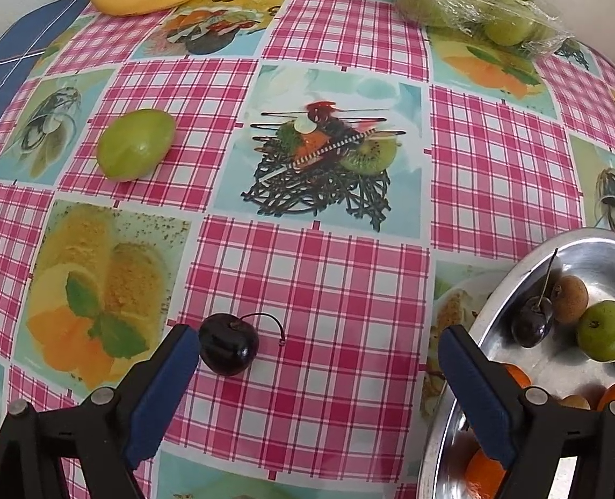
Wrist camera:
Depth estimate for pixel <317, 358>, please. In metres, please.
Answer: It's roughly 0.151 m from the lens.
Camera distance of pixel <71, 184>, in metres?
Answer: Around 0.183 m.
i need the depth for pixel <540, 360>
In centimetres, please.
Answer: It's roughly 14.5 cm from the lens.
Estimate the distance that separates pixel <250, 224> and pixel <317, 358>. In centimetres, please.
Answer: roughly 7.7 cm
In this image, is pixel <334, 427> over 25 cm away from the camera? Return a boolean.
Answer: False
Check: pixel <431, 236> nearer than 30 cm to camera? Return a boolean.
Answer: True
